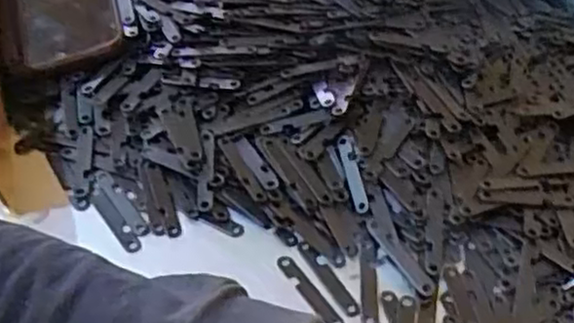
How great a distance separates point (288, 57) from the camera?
45.0 centimetres

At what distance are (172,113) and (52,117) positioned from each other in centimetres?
7.2

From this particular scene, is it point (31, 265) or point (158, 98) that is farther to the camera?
point (158, 98)

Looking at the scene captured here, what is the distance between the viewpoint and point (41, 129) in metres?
0.438

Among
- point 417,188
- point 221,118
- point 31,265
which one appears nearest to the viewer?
point 31,265

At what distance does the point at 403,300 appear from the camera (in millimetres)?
350

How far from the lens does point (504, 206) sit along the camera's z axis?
1.247 ft

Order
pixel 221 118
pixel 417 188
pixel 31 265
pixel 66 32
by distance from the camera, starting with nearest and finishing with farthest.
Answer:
pixel 31 265, pixel 417 188, pixel 221 118, pixel 66 32

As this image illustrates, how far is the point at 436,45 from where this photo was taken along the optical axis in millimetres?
450

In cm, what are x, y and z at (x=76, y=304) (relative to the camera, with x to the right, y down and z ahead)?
(-7.4, 5.1, 26.2)

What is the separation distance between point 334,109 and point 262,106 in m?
0.045

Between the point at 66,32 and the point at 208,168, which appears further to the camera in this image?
the point at 66,32

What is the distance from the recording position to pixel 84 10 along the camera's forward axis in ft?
1.605

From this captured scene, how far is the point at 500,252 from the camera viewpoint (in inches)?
14.40

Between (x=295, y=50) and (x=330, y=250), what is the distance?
141mm

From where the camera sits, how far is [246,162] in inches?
15.94

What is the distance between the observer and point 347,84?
433mm

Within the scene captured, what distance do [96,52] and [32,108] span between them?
5.2 cm

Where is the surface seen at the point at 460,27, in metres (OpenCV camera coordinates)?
(0.115, -0.088, 0.469)

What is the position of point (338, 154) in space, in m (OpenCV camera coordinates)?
(0.030, -0.004, 0.406)

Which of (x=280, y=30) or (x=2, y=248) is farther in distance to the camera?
(x=280, y=30)

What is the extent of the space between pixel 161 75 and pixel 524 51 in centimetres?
23.2

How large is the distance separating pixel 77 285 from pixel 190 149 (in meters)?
0.151
